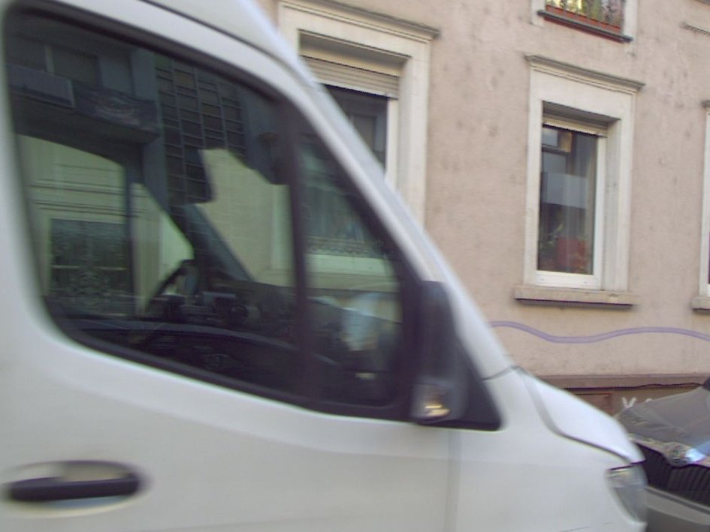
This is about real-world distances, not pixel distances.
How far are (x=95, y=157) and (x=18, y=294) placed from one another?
0.29 metres

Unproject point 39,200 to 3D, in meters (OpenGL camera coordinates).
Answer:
(-0.58, 0.11, -1.45)

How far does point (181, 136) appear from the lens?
1592mm

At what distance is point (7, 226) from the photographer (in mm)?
1422

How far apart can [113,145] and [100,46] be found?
21 centimetres

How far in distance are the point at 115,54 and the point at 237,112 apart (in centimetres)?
26

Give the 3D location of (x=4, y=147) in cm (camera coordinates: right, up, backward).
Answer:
(-64, 20, -145)

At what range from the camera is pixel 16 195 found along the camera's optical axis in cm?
144

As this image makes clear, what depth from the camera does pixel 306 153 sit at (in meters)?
1.73

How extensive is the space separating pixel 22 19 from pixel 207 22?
1.08 feet

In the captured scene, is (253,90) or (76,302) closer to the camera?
(76,302)

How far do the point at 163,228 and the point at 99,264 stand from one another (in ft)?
0.44

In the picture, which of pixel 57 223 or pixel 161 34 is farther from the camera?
pixel 161 34

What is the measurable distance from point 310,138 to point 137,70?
1.36ft

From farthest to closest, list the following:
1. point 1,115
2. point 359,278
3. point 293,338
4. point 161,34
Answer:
point 359,278
point 293,338
point 161,34
point 1,115

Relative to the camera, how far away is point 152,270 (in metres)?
1.54

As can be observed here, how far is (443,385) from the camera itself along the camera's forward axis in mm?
1660

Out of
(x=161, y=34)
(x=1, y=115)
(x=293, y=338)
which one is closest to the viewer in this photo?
(x=1, y=115)

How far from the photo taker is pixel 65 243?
58.7 inches

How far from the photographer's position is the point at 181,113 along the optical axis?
1.58 metres

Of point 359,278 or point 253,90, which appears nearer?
point 253,90

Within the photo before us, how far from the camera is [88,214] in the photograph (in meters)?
1.52

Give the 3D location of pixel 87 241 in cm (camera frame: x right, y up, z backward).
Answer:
(-51, 4, -149)
